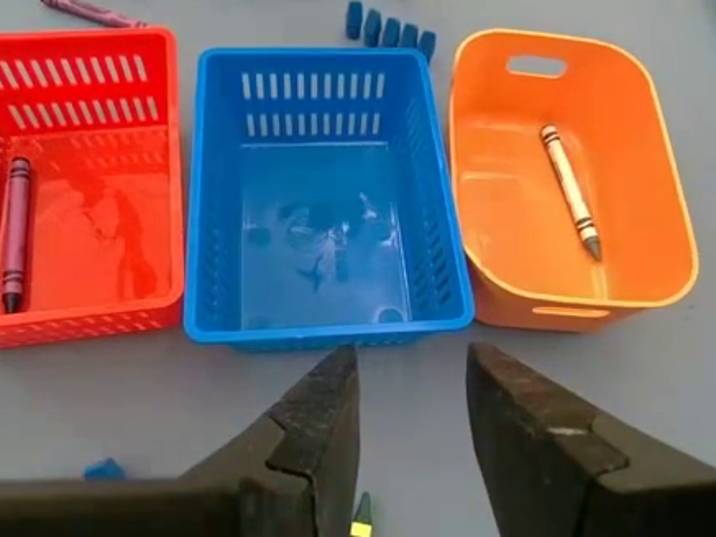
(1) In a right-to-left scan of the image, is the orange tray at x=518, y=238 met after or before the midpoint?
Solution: before
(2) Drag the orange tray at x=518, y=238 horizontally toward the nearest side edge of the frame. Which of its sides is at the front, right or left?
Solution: right
